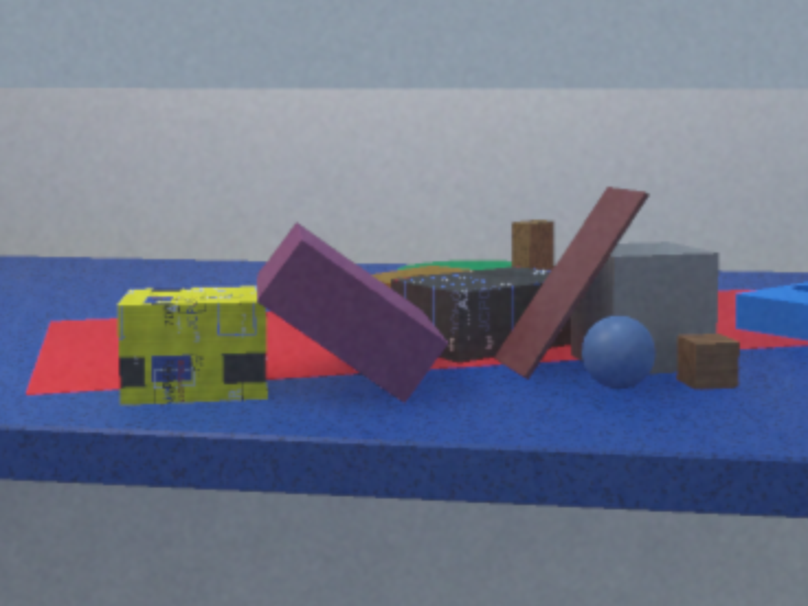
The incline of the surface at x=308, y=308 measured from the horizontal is 90°.
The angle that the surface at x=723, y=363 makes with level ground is 90°.
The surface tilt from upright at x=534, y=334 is 35°.
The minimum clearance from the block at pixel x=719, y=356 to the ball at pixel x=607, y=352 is 2 cm.
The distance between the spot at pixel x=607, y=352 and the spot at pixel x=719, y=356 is 7 cm.
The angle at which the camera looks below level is 9°.
